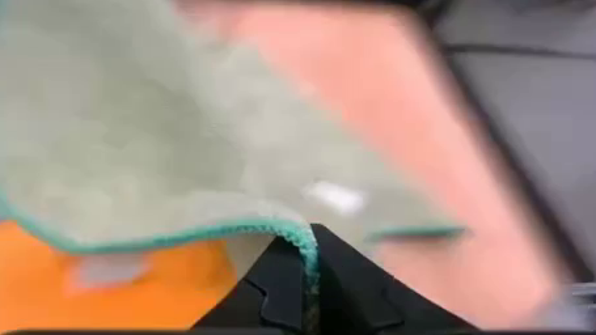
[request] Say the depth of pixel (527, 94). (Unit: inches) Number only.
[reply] 89.1
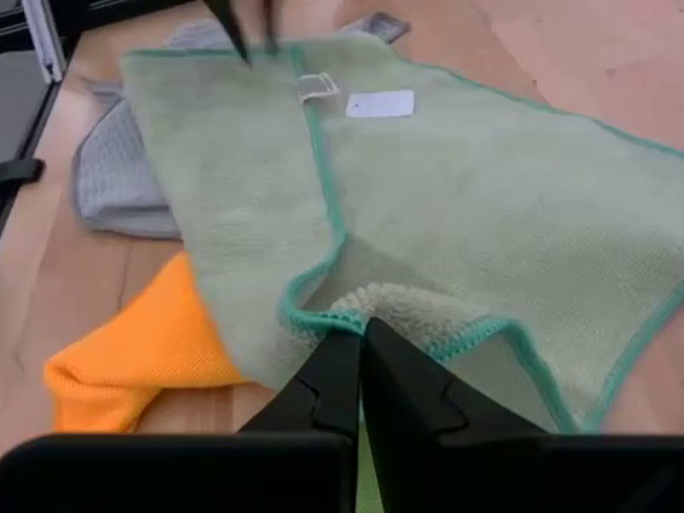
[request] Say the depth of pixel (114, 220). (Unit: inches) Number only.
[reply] 12.8
